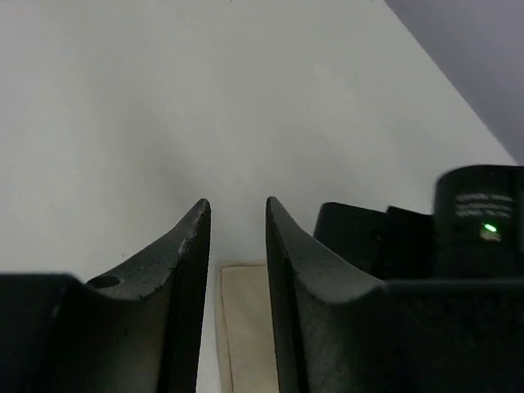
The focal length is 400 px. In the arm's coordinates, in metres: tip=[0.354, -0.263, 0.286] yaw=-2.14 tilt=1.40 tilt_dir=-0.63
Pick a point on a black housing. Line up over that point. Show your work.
Black housing: at (496, 214)
Going straight down, the gripper lands at: (155, 310)
Error right in the image ≈ 0.145 m
Error up in the image ≈ 0.015 m
Image right, in the arm's axes = (cos(yaw), sin(yaw)) = (cos(-2.14), sin(-2.14)) = (-0.539, -0.842)
Image up, in the arm's axes = (-sin(yaw), cos(yaw)) = (0.842, -0.539)
Move = error right × image right + error up × image up = 0.145 × (-0.539, -0.842) + 0.015 × (0.842, -0.539) = (-0.066, -0.130) m
New position = tip + move = (0.354, -0.263) + (-0.066, -0.130) = (0.288, -0.393) m
Distance to move = √((-0.066)² + (-0.130)²) = 0.146 m
Lined up before the move (within 0.02 m)? 0.146 ≥ 0.02, so no
